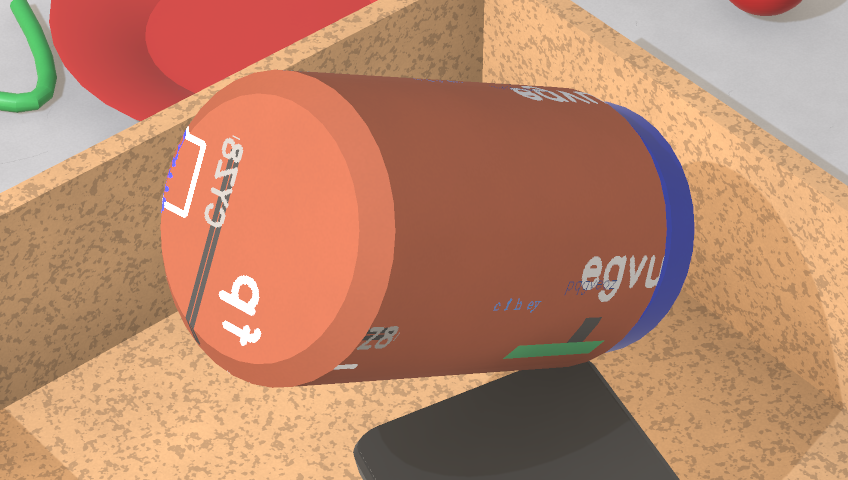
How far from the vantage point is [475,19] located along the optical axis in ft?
2.81

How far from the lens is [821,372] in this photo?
80.4cm

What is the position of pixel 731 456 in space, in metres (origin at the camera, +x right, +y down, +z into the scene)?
(0.090, 0.063, 0.788)

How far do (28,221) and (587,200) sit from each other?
0.559ft

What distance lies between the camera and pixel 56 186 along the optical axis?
2.514ft

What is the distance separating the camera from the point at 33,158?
0.89 metres

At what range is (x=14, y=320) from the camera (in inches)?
30.87

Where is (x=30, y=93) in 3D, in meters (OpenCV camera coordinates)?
(-0.132, -0.049, 0.906)

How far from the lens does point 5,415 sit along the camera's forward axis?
79.9 centimetres

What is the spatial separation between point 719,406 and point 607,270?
0.12m

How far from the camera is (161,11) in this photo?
0.94m

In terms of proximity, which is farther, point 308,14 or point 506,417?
point 308,14

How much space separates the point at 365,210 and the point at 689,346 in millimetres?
215

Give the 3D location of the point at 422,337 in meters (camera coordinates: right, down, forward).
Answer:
(0.000, 0.024, 0.658)

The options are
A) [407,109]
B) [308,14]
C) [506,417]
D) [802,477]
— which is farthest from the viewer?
[308,14]

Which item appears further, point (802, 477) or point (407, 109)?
point (802, 477)

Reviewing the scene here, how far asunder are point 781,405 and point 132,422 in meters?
0.19

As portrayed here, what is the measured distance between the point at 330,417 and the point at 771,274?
138 millimetres

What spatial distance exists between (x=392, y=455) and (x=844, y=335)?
0.14 metres

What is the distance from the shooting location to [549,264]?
0.68 m

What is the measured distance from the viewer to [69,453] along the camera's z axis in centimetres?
78.8

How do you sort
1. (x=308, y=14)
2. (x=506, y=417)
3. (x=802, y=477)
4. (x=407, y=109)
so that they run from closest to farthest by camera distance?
(x=407, y=109), (x=506, y=417), (x=802, y=477), (x=308, y=14)
